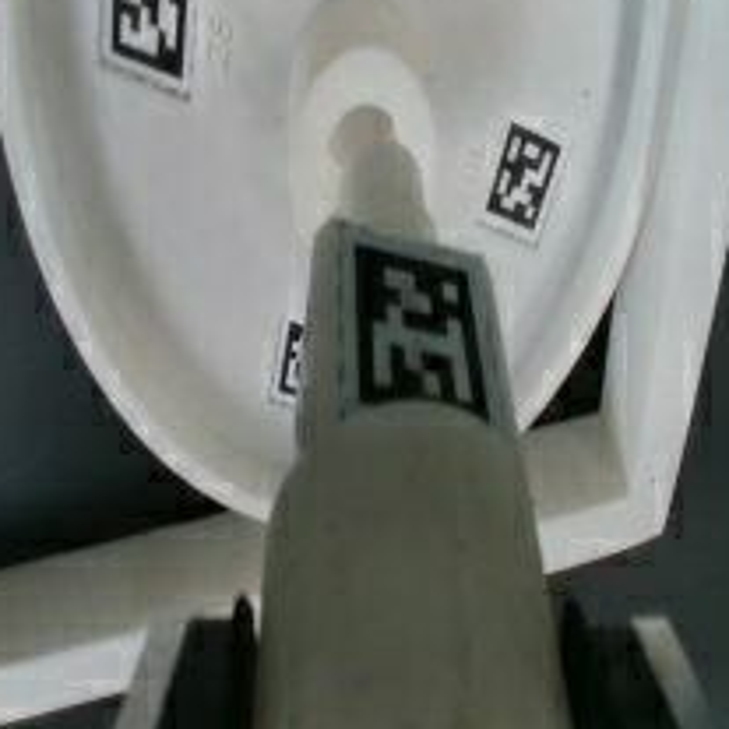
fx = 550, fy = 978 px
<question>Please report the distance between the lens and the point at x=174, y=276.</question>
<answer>The camera is 7.8in from the point at x=174, y=276.</answer>
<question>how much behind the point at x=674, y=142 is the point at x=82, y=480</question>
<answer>My estimate is 1.9in.</answer>
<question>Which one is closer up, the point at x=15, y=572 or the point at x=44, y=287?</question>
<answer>The point at x=44, y=287 is closer to the camera.</answer>
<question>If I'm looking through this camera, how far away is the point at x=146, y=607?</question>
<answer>The depth is 9.1in.</answer>
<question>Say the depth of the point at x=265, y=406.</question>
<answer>Close to 8.8in.</answer>
